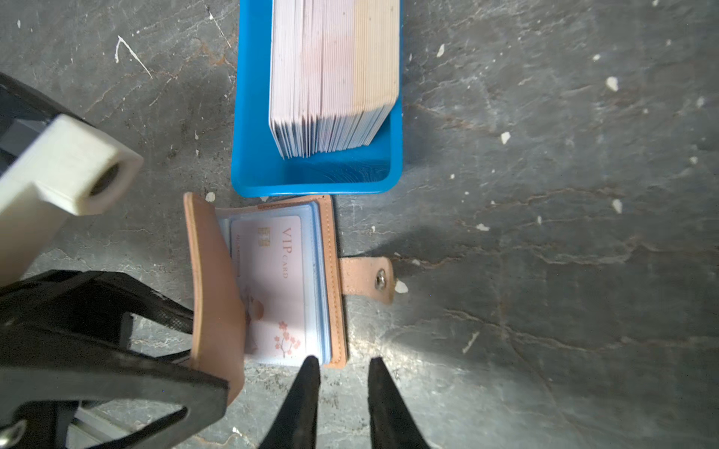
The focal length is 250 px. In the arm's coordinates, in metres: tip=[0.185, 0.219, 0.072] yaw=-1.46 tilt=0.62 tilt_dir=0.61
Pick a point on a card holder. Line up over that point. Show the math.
Card holder: pixel (363, 276)
Going straight down, the gripper lands at: (381, 320)
Gap right in the picture ≈ -0.011 m
Gap up in the picture ≈ 0.024 m
Picture right, in the arm's axes = (cos(yaw), sin(yaw)) = (cos(-1.46), sin(-1.46)) = (0.111, -0.994)
Picture up, in the arm's axes = (-sin(yaw), cos(yaw)) = (0.994, 0.111)
Move = gap right * picture right + gap up * picture up = -0.011 * (0.111, -0.994) + 0.024 * (0.994, 0.111) = (0.023, 0.014) m
New position = tip + move = (0.185, 0.219) + (0.023, 0.014) = (0.208, 0.233) m
Length of the move = sqrt(0.023^2 + 0.014^2) = 0.027 m
Lined up to begin with (within 0.02 m)? 0.027 >= 0.02, so no
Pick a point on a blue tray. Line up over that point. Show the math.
Blue tray: pixel (365, 169)
Going straight down, the gripper lands at: (381, 320)
Gap right in the picture ≈ -0.009 m
Gap up in the picture ≈ 0.089 m
Picture right, in the arm's axes = (cos(yaw), sin(yaw)) = (cos(-1.46), sin(-1.46)) = (0.111, -0.994)
Picture up, in the arm's axes = (-sin(yaw), cos(yaw)) = (0.994, 0.111)
Move = gap right * picture right + gap up * picture up = -0.009 * (0.111, -0.994) + 0.089 * (0.994, 0.111) = (0.087, 0.019) m
New position = tip + move = (0.185, 0.219) + (0.087, 0.019) = (0.272, 0.238) m
Length of the move = sqrt(0.087^2 + 0.019^2) = 0.089 m
Lined up to begin with (within 0.02 m)? 0.089 >= 0.02, so no
